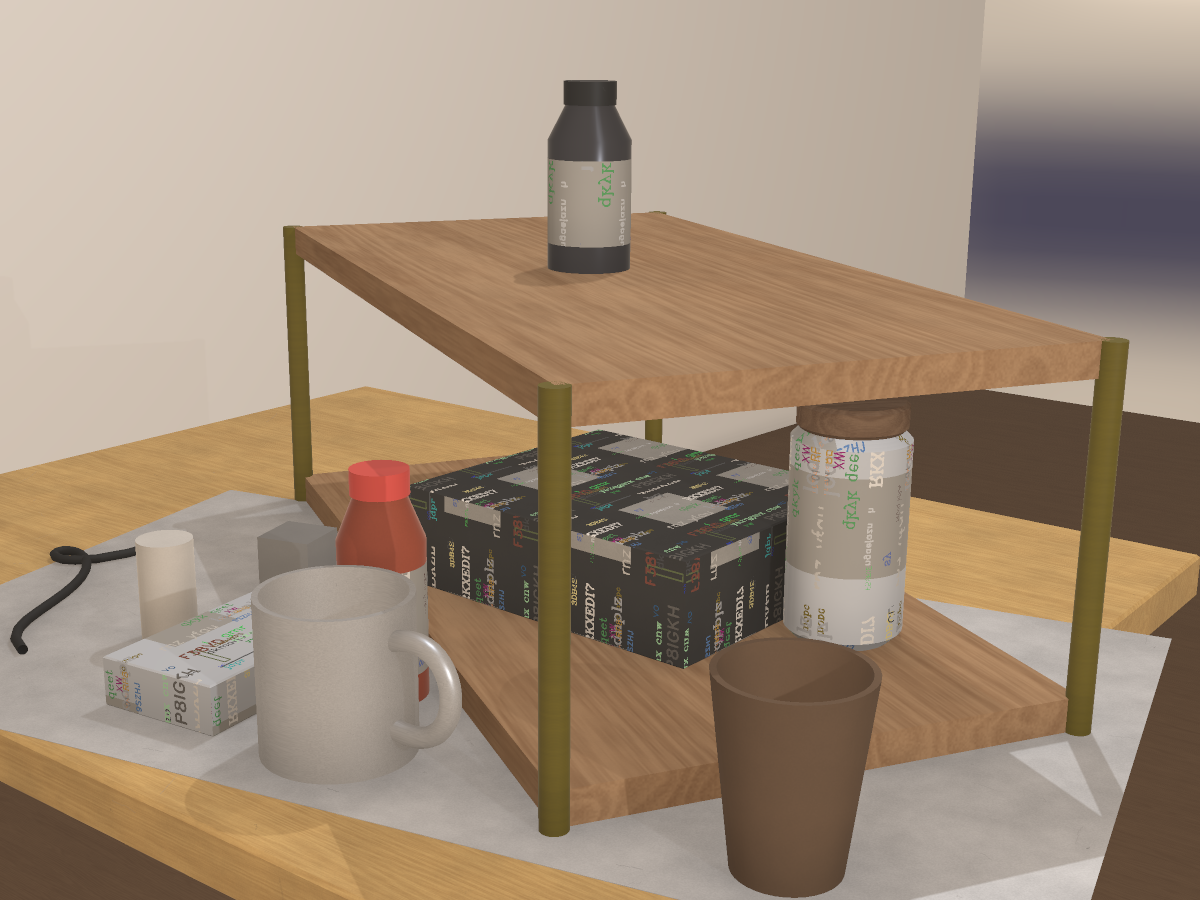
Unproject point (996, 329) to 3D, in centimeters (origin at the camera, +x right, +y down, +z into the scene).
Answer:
(18.6, -5.7, 74.5)

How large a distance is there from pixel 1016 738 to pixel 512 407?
3312 millimetres

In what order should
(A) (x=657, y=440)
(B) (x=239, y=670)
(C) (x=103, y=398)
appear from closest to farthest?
(B) (x=239, y=670)
(A) (x=657, y=440)
(C) (x=103, y=398)

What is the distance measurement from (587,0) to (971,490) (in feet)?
5.415

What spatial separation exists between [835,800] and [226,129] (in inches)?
113.84

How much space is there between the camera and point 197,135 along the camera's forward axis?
10.530ft

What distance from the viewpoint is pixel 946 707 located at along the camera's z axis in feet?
2.483

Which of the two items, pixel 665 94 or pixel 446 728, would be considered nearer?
pixel 446 728

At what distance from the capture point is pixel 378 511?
771 millimetres

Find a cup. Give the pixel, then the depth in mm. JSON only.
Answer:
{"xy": [791, 758], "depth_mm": 601}

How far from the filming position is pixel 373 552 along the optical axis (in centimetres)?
76.8

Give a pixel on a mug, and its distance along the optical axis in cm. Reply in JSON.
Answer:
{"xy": [344, 674], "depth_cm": 70.0}

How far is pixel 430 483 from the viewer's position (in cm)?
90.7

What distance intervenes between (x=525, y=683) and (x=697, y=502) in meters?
0.158

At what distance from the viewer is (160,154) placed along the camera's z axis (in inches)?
124.21

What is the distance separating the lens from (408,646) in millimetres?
701

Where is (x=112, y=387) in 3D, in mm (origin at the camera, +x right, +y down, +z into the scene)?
(-974, -125, 3171)

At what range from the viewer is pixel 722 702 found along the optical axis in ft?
2.010

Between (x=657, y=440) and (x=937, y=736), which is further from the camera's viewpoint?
(x=657, y=440)
